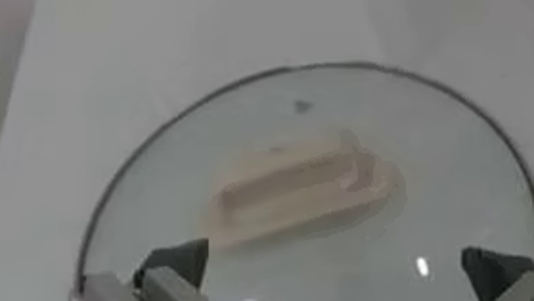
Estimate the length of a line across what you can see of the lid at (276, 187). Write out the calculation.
Real span ≈ 26.9 cm
Edges: (113, 187), (531, 187)
Span in pixels = 531 - 113 = 418 px
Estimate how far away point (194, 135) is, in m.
0.446
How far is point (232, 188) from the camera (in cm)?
35.1
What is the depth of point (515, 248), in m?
0.346
